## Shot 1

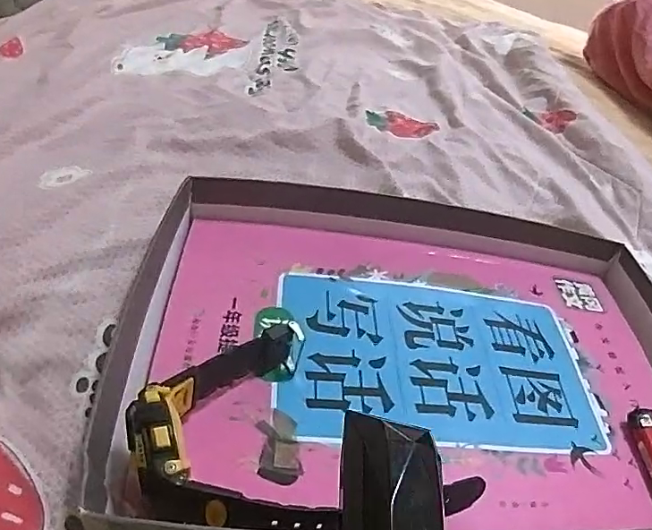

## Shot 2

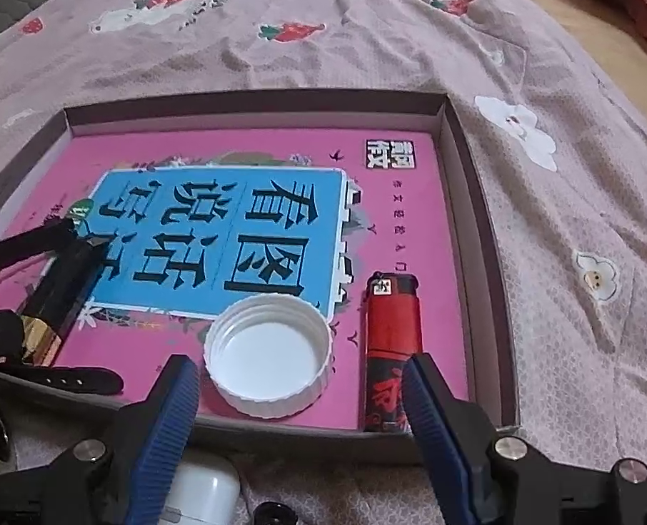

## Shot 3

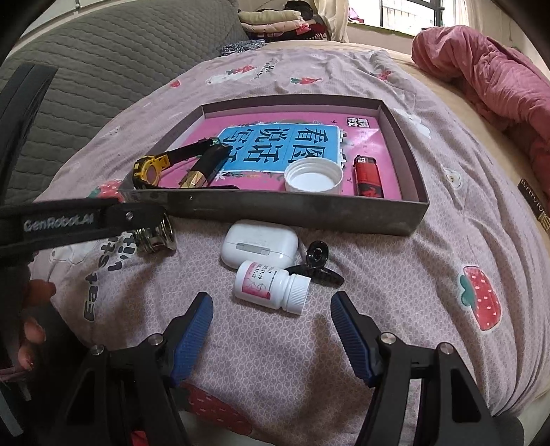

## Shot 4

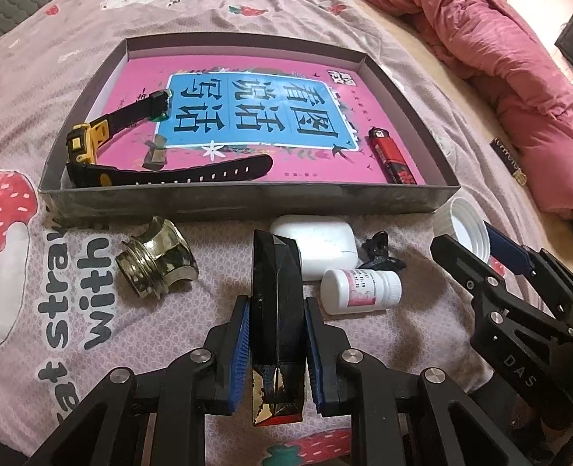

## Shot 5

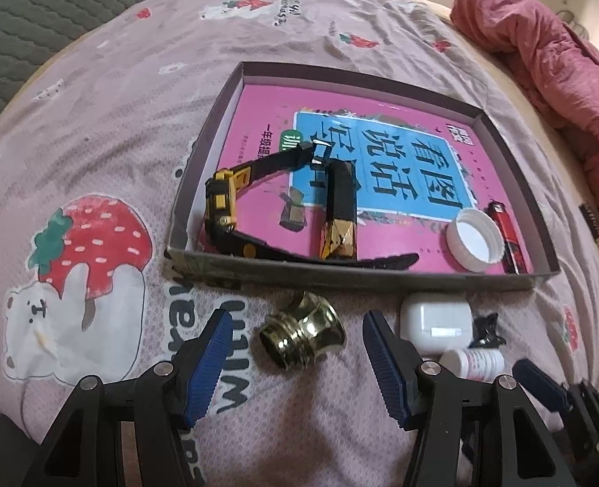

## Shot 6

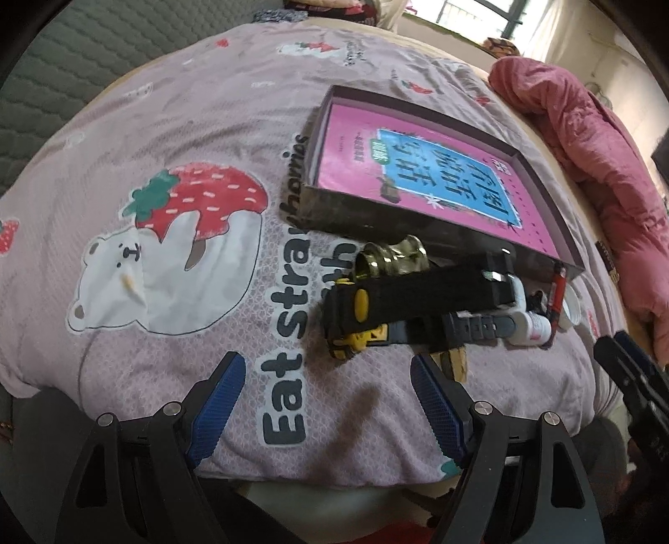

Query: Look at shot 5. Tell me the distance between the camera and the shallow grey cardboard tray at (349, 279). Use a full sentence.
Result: The depth at the shallow grey cardboard tray at (349, 279) is 5.7 inches.
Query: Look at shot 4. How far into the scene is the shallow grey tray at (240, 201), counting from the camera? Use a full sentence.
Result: As far as I can tell, the shallow grey tray at (240, 201) is 5.8 inches from the camera.
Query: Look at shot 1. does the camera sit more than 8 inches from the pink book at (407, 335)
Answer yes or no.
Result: Yes
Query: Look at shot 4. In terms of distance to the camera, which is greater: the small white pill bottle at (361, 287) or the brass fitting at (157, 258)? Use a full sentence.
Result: Of the small white pill bottle at (361, 287) and the brass fitting at (157, 258), the one farther from the camera is the small white pill bottle.
